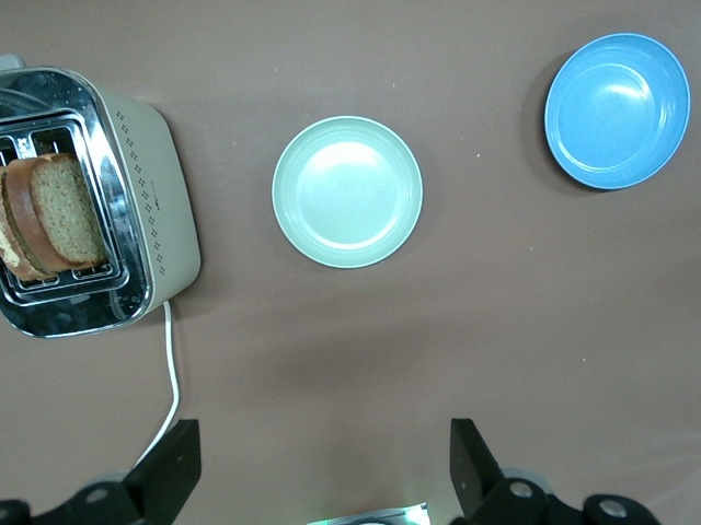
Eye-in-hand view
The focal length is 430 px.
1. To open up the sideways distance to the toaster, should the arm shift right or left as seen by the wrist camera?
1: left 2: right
2
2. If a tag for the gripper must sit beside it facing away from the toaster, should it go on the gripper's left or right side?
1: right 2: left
1
